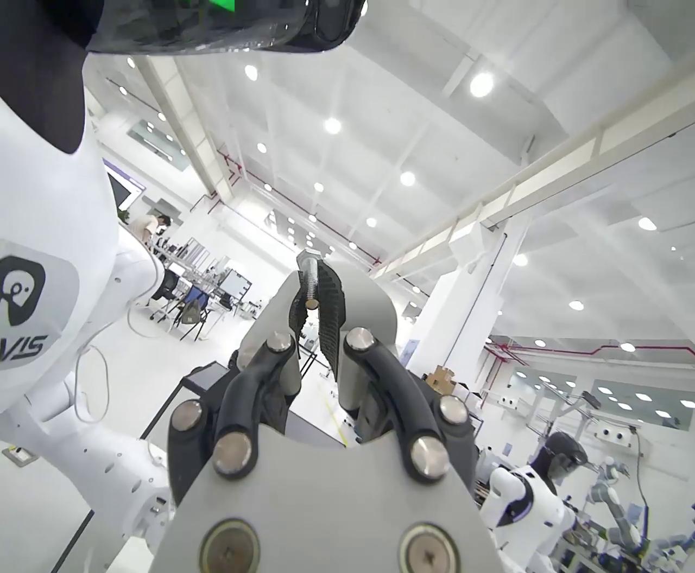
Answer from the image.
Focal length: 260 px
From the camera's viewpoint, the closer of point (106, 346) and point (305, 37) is point (305, 37).
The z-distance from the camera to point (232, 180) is 7.35 m.
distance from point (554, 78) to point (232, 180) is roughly 7.22 m
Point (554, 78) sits 3.23 m from the camera.
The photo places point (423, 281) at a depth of 7.16 m.
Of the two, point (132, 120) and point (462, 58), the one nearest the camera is point (462, 58).
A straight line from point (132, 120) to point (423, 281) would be 8.06 m long.
